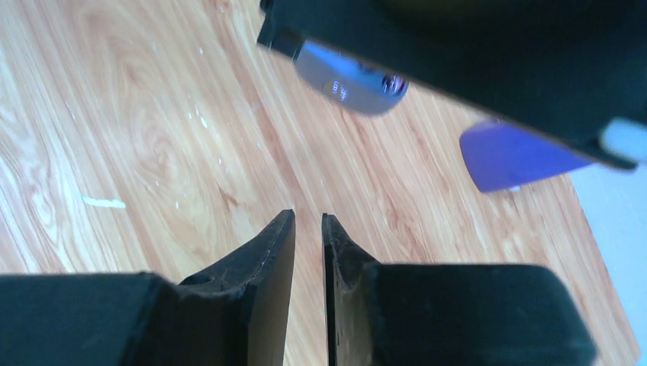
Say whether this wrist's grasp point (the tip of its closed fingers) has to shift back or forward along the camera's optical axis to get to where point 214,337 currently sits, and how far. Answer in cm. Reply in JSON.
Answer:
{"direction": "back", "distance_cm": 9.4}

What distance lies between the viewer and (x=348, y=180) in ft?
1.165

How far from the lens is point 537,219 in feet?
1.562

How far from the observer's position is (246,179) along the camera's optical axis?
0.310 m

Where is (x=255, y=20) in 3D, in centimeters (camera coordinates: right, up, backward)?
(-6.7, 16.6, -33.6)

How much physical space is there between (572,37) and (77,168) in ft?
1.017

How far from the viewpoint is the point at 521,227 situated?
45.9cm

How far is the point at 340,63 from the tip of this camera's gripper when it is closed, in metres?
0.080

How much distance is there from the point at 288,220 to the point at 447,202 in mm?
323

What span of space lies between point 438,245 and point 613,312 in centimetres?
37.3

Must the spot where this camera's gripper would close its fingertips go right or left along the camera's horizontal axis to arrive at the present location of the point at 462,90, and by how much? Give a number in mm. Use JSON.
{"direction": "right", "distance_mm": 33}

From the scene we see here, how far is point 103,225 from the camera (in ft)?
0.849

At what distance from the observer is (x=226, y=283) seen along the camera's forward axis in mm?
70

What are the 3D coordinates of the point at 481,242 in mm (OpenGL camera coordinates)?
(209, -80, -423)

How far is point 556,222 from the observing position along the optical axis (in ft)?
1.615

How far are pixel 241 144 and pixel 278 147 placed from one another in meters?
0.037

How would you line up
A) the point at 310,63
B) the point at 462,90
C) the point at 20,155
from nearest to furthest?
the point at 462,90 < the point at 310,63 < the point at 20,155

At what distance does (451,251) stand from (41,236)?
0.404 metres

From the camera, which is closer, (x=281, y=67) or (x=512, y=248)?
(x=281, y=67)

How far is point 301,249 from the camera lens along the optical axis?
0.323m

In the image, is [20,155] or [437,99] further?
[437,99]

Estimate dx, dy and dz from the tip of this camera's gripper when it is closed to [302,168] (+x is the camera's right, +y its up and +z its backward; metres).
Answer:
(-0.012, 0.030, -0.186)

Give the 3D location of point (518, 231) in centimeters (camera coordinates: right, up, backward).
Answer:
(27.8, -7.0, -45.5)

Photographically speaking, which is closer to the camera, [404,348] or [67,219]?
[404,348]

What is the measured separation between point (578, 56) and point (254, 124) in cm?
28.9

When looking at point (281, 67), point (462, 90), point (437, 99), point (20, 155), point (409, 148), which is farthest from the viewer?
point (437, 99)

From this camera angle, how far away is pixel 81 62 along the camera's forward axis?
267mm
